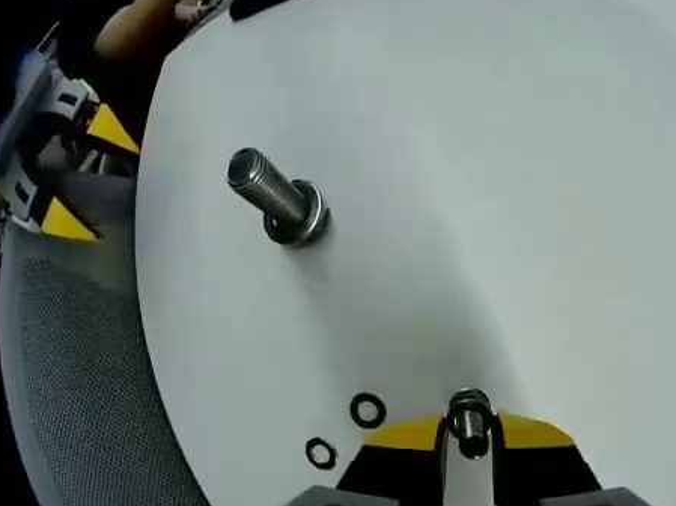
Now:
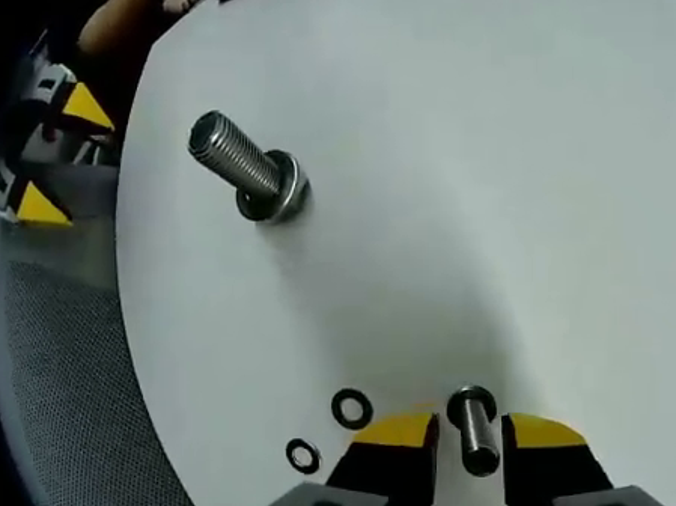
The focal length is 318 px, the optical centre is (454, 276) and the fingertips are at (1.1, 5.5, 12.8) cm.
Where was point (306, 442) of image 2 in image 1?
[324, 440]
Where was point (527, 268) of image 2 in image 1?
[520, 286]
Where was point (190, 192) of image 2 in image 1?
[215, 211]
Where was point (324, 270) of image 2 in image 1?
[342, 289]
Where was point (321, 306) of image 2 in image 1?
[337, 322]
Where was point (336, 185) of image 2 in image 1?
[355, 213]
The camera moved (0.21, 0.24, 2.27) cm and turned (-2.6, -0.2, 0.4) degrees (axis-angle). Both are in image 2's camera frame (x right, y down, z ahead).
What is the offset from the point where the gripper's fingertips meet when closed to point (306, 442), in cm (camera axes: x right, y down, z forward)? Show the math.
Same point in image 1: (324, 440)
Lens distortion: too large to triangulate
Depth ≈ 12.6 cm
Right of the camera ≈ -7.2 cm
Down from the camera ≈ 8.0 cm
Offset = (right, down, depth) − fingertips = (-7.2, 8.0, 12.6) − (1.1, 5.5, 12.8) = (-8.3, 2.5, -0.2) cm
Would closing now pinch that exact spot? no
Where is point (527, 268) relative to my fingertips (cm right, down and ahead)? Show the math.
Same point in image 1: (520, 286)
Lens distortion: small
With the camera's turn undone = (520, 286) rotated by (2.6, 0.2, -0.4) degrees = (521, 271)
Disparity in x = 521 − 527 = -6 px, too small to triangulate
Depth ≈ 13.9 cm
Right of the camera = (x − centre x) × depth ÷ focal length = (527 − 454) × 13.9 ÷ 318 = 3.2 cm
Down from the camera = (y − centre y) × depth ÷ focal length = (268 − 276) × 13.9 ÷ 318 = -0.3 cm
Offset = (right, down, depth) − fingertips = (3.2, -0.3, 13.9) − (1.1, 5.5, 12.8) = (2.1, -5.8, 1.1) cm
Would closing now pinch that exact spot? no
